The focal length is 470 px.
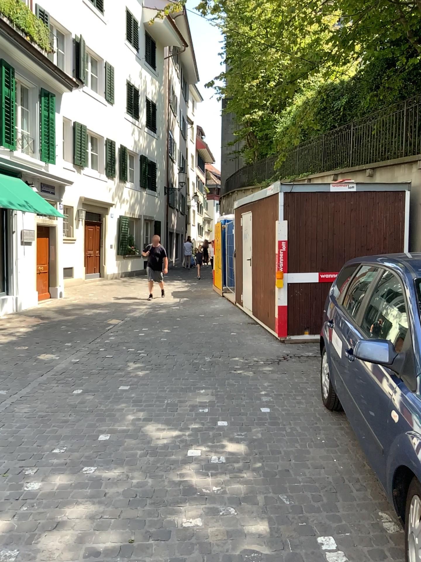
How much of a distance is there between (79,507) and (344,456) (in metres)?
1.87

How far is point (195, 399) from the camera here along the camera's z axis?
15.3 feet

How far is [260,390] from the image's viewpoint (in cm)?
489

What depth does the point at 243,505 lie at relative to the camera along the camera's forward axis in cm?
281

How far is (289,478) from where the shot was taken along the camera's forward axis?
3.12 m

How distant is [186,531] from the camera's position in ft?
8.34

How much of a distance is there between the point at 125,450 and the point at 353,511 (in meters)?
1.72

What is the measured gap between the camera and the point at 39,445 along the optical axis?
369 cm

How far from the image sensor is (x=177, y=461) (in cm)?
340

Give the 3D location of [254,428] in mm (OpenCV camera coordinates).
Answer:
(365, 1261, 3982)

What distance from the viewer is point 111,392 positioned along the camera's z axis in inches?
192

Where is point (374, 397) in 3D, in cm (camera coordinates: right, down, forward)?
(87, 62, 248)

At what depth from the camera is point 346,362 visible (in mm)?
3143

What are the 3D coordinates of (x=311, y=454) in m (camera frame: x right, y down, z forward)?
(0.74, 1.30, 3.48)

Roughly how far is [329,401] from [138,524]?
7.57ft
